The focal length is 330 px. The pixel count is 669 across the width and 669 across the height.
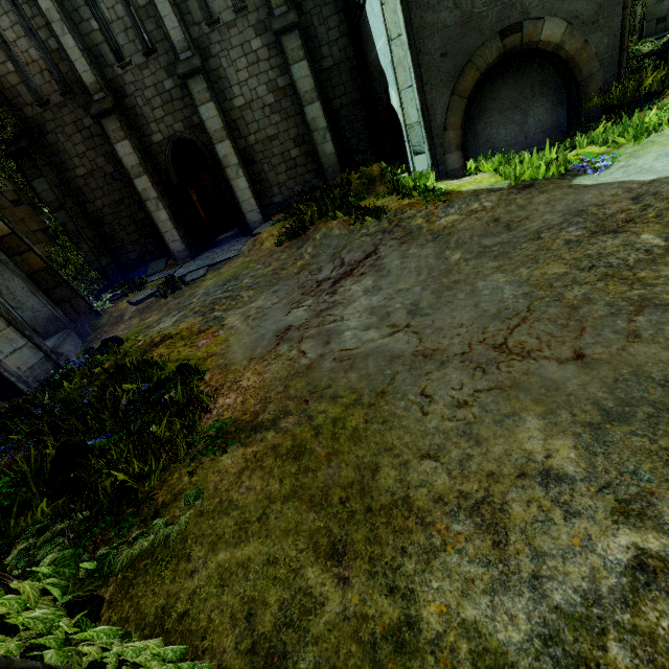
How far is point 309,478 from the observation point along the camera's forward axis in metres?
2.62

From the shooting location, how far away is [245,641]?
1.91 metres

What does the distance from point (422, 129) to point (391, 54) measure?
1600 millimetres

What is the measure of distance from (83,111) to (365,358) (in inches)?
563

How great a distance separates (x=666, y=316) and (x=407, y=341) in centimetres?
213

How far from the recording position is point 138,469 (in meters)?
2.64

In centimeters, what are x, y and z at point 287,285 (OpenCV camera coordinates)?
(-91, -95, 654)

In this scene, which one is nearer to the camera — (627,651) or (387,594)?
(627,651)

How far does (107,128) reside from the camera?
11.1 metres

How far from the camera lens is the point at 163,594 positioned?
2232mm

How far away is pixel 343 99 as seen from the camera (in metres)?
11.4

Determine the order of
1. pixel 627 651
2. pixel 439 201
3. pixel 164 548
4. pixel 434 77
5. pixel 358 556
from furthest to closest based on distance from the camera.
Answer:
pixel 434 77 → pixel 439 201 → pixel 164 548 → pixel 358 556 → pixel 627 651

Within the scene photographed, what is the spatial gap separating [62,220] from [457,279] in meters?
14.5

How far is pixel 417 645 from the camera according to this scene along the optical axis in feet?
5.52

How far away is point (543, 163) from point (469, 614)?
671 centimetres

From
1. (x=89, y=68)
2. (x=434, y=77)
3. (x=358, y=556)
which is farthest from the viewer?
(x=89, y=68)

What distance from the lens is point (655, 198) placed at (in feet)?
13.6

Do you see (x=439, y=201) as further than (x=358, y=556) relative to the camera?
Yes

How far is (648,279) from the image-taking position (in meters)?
3.15

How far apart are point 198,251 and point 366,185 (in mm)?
7403

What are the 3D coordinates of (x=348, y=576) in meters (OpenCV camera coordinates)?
(0.09, 1.47, 2.03)

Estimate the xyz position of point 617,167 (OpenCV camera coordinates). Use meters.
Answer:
(4.74, -2.79, 5.61)

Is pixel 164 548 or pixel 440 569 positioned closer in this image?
pixel 440 569
